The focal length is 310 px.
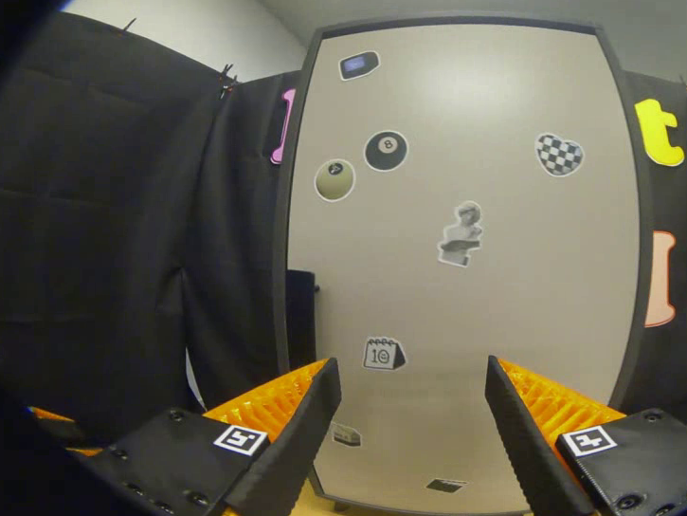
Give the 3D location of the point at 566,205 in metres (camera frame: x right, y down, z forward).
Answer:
(0.195, -0.051, 0.212)

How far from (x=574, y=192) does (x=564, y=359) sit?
18.2 centimetres

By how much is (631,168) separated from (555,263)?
13.8 cm

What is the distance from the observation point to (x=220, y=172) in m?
0.91

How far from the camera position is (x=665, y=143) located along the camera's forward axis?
1.472 ft

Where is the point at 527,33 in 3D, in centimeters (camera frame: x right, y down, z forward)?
(18.9, -29.2, 20.5)

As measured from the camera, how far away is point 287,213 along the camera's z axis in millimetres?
324

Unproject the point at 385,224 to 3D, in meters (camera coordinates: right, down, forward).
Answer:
(0.039, -0.036, 0.283)

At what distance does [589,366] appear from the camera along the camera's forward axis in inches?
8.03

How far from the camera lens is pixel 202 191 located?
0.91 m

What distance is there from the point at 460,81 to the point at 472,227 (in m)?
0.18

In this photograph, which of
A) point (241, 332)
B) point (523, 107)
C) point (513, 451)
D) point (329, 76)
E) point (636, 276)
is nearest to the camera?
point (513, 451)

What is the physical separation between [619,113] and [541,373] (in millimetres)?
314

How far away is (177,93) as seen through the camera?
3.033 ft

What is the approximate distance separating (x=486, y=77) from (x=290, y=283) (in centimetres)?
30.4

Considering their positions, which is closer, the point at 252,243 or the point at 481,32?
the point at 481,32

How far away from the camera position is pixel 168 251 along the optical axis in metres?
0.90

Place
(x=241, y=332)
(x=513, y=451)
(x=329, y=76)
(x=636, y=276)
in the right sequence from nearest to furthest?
(x=513, y=451) → (x=636, y=276) → (x=329, y=76) → (x=241, y=332)

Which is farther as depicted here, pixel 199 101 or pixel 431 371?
pixel 199 101

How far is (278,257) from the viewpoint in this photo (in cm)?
32.0

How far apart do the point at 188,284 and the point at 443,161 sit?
89.8cm

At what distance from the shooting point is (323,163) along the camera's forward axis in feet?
1.01
